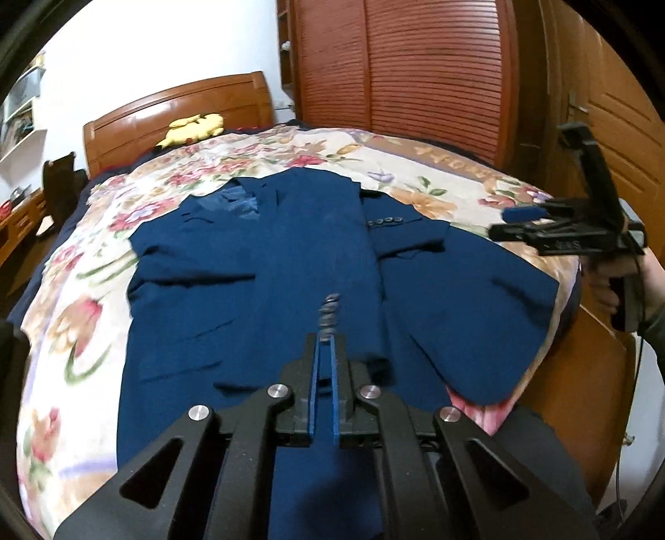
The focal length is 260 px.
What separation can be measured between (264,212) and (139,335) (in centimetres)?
29.8

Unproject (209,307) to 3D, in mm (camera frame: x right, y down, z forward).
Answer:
(-126, 30, 258)

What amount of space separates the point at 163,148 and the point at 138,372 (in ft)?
5.016

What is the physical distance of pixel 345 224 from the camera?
0.326 m

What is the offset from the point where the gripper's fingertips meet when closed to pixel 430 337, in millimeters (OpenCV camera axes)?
(86, 13, 65)

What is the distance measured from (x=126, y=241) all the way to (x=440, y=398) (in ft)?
1.979

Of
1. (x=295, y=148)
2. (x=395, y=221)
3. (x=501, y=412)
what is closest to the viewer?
(x=501, y=412)

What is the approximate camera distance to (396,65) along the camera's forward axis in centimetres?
74.7

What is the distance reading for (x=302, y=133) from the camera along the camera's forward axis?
1.064m

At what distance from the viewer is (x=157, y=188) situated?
29.35 inches

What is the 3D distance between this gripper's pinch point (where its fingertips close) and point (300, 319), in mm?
79

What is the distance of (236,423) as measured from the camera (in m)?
0.064

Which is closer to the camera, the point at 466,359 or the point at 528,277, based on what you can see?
the point at 466,359

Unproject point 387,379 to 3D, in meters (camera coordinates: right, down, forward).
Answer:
(0.042, 0.069, 0.163)

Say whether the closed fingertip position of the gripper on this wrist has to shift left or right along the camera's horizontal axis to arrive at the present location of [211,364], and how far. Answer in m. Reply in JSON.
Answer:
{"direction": "left", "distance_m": 0.099}

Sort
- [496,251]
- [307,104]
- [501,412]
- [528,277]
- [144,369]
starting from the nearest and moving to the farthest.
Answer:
[501,412]
[144,369]
[528,277]
[496,251]
[307,104]

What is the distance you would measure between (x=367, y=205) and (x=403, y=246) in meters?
0.152

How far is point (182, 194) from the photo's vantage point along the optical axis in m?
0.637

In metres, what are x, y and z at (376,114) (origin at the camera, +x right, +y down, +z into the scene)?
(0.229, -0.755, 0.983)

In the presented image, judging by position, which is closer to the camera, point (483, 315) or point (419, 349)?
point (419, 349)

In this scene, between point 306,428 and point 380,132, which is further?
point 380,132

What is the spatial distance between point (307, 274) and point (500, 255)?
0.785ft

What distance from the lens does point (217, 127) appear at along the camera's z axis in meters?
1.302

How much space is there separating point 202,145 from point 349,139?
3.128 ft

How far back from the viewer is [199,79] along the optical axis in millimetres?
1245

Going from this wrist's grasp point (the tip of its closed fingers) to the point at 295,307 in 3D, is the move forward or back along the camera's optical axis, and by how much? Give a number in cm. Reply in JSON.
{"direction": "forward", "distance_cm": 9.0}

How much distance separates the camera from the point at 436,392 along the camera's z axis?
0.158m
